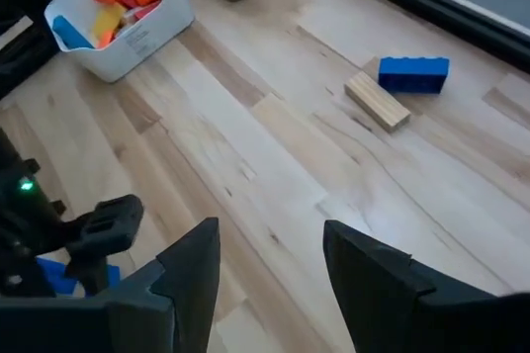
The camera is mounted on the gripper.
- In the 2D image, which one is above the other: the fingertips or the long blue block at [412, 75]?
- the long blue block at [412, 75]
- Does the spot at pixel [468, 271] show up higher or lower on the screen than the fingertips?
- lower
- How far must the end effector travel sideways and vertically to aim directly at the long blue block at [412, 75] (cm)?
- 16.2 cm right, 3.9 cm up
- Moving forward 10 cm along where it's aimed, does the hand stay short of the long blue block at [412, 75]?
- yep
